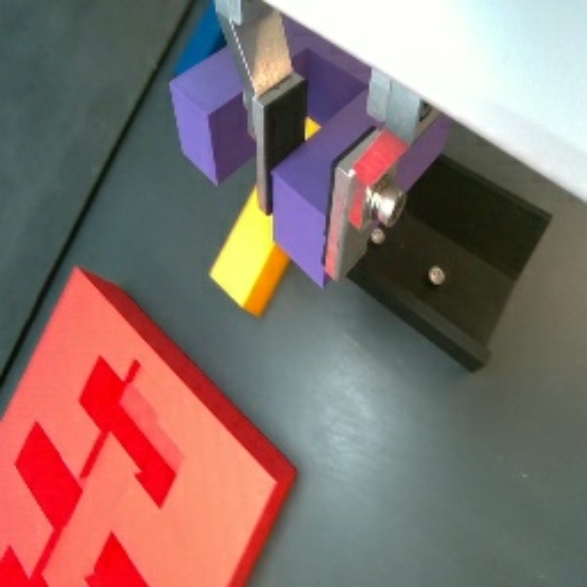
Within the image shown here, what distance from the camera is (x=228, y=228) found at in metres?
0.34

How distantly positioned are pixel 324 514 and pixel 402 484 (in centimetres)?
6.0

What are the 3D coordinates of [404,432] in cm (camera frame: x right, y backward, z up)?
(8.7, -26.4, -7.5)

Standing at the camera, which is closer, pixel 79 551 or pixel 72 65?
pixel 79 551

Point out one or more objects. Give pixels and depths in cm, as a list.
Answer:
- fixture [471,253]: 26.4 cm
- purple block [225,111]: 17.5 cm

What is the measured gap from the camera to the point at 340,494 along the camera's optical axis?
0.27 meters

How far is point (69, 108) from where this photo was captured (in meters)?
0.37

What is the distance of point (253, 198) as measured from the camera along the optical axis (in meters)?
0.29

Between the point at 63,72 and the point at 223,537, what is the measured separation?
37.0 cm

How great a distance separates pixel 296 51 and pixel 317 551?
0.835 feet

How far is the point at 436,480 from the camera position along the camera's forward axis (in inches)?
9.90

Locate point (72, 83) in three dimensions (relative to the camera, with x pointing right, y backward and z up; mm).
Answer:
(-223, -370, 166)

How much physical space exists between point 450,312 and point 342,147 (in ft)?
0.51

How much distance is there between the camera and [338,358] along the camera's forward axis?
0.29m

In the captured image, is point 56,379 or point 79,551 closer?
point 79,551

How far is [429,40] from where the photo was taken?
0.07 metres

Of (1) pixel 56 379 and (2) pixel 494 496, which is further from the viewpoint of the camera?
(1) pixel 56 379

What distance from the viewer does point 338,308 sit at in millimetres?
295
